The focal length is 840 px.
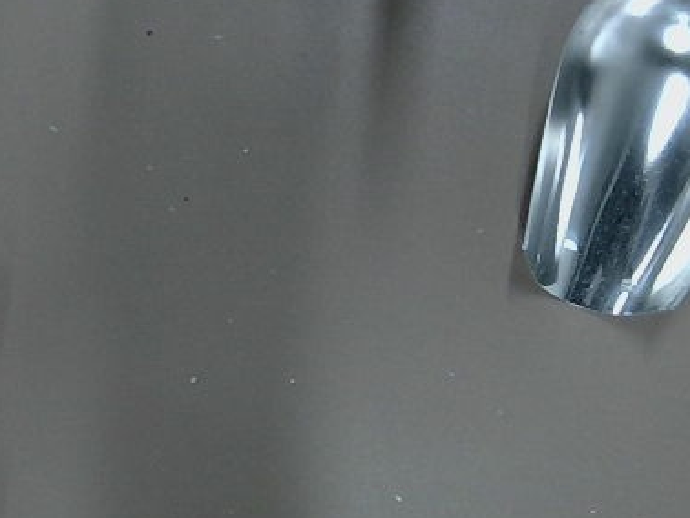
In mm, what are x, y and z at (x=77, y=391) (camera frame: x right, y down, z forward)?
(-117, 58, 375)

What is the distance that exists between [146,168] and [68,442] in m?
0.125

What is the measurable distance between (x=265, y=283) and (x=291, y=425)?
0.063m

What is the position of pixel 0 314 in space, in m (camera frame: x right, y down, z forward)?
(-0.151, 0.024, 0.377)

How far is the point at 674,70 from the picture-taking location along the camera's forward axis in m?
0.344

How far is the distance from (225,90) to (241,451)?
0.525 feet

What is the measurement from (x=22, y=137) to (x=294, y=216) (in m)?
0.126

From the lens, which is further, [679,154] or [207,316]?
[207,316]

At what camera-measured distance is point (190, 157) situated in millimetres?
377

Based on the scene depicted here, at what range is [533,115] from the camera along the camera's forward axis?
1.226 ft

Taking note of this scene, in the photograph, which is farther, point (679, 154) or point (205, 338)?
point (205, 338)

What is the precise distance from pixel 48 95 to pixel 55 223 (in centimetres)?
5.7

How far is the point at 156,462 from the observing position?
0.373m

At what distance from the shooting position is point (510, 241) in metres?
0.372

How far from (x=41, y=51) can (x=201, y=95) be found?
75 millimetres

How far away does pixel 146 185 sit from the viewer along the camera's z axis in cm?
37.7

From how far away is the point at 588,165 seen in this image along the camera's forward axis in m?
0.348

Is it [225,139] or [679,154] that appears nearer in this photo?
[679,154]

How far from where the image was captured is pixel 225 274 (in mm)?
375

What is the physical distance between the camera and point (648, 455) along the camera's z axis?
366 millimetres

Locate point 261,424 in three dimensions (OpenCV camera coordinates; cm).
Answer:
(-3.6, 7.2, 37.2)
